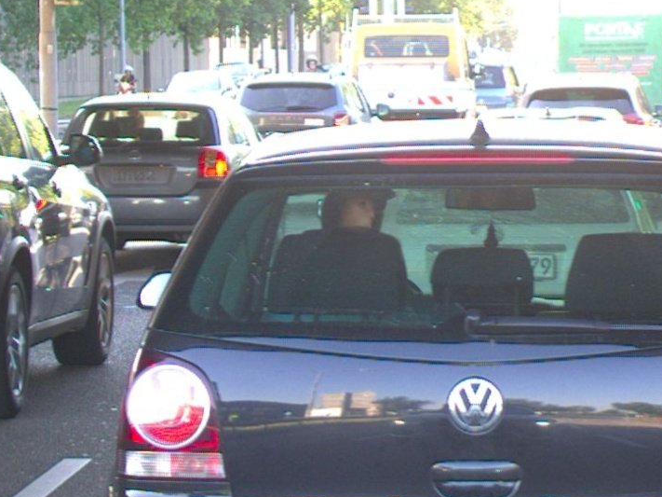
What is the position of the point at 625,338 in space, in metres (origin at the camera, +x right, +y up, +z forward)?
(0.57, -0.17, 6.20)

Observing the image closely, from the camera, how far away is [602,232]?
20.5 ft

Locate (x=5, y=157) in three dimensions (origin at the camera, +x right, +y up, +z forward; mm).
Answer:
(-1489, 416, 14601)

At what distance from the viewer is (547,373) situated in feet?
19.9

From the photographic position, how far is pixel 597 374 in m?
6.10

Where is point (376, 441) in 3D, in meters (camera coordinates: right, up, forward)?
(0.09, -0.37, 6.13)

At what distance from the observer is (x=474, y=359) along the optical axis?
6101 mm

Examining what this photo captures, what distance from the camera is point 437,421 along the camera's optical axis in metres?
6.08

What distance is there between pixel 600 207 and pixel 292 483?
811mm

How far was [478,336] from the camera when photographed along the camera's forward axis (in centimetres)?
613

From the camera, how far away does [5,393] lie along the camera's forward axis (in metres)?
14.5

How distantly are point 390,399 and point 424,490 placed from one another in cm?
18

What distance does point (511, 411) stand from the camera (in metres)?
6.06

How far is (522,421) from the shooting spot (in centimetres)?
610
